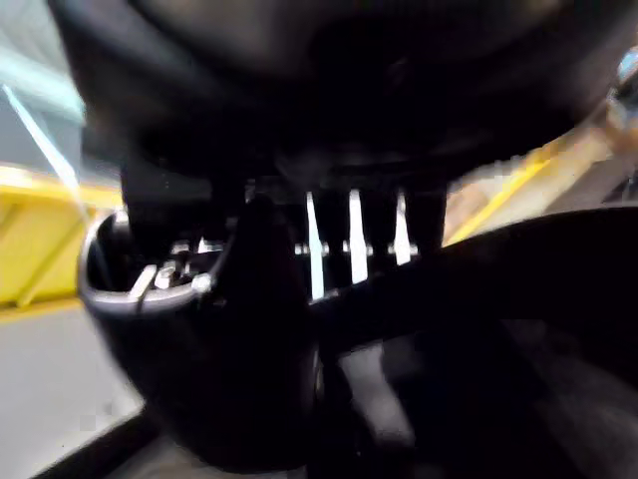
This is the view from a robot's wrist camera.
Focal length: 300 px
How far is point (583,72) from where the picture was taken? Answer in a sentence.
Looking through the camera, point (583,72) is about 5.0 cm away.
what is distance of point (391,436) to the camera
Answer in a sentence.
As far as I can tell, point (391,436) is 9.2 cm from the camera.
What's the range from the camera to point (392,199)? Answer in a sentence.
Point (392,199) lies at roughly 9.4 cm from the camera.
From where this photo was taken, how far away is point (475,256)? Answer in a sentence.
In this image, the depth of point (475,256) is roughly 9.1 cm.
